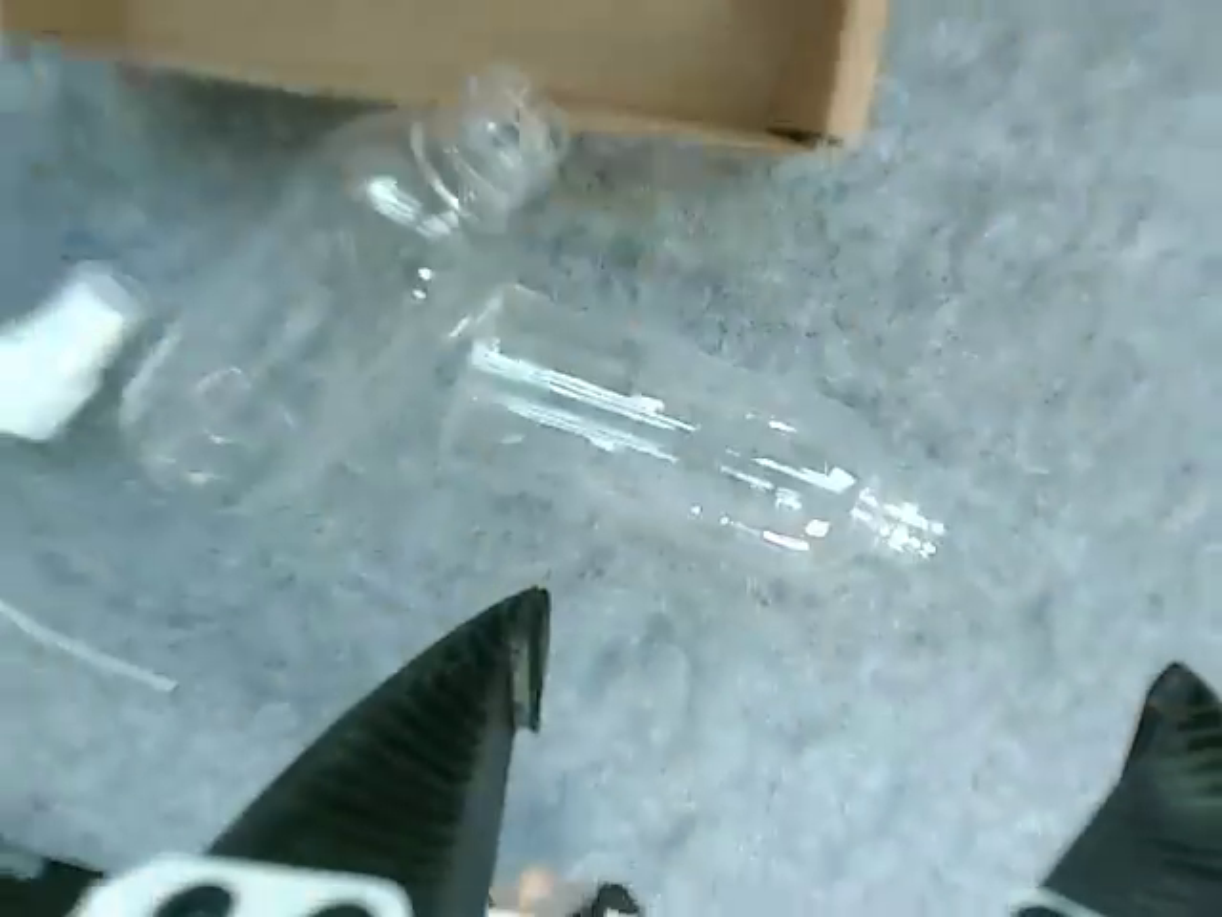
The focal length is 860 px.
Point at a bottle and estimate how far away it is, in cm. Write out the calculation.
Location: (277, 371)
Opposite edges: (168, 482), (534, 92)
Apparent size = sqrt((534 - 168)^2 + (482 - 92)^2) = 535 px
Real size: about 13.4 cm
Distance from the camera = focal length * real size / apparent size = 860 * 13.4 / 535 = 21.5 cm
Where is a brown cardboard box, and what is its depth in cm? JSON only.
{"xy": [774, 75], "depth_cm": 18.3}
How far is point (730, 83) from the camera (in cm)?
18.4
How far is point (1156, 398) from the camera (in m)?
0.21
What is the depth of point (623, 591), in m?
0.23
